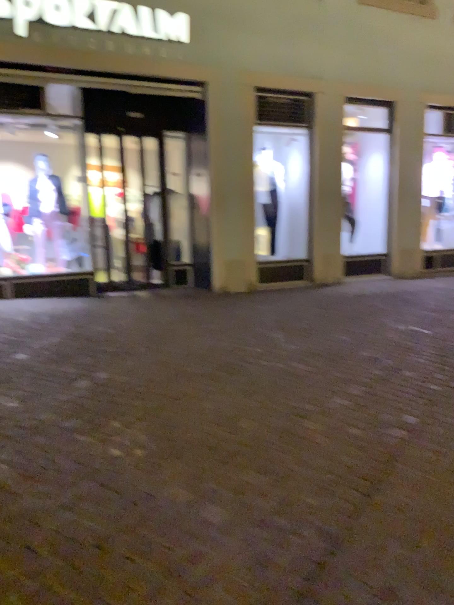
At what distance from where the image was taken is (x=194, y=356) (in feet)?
12.8

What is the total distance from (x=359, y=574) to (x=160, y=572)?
2.28 ft

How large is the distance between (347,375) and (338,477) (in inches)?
52.6

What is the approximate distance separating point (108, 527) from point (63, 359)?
1.92 meters

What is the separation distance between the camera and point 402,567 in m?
1.84

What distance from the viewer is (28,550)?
1.79 meters

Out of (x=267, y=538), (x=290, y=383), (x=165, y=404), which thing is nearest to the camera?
(x=267, y=538)

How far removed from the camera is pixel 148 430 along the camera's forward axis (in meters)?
2.70

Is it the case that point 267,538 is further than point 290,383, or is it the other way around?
point 290,383

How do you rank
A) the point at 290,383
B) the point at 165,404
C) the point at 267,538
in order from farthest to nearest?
the point at 290,383
the point at 165,404
the point at 267,538

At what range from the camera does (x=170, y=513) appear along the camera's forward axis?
204 cm

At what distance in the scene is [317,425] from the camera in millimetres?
2844

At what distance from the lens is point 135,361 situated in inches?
146

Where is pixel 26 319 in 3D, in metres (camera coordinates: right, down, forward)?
(-1.81, 0.21, 4.58)

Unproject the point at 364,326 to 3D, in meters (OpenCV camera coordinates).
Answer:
(1.33, 0.29, 4.87)

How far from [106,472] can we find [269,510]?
75cm

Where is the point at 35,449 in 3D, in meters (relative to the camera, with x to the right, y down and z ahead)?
(-0.92, 0.74, 2.44)

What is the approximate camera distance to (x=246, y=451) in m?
2.54

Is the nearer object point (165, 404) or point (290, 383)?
point (165, 404)

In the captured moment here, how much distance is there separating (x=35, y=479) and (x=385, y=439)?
1763mm

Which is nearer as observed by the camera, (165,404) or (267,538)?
(267,538)

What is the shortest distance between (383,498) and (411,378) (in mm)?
1559

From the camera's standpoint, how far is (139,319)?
4.86m
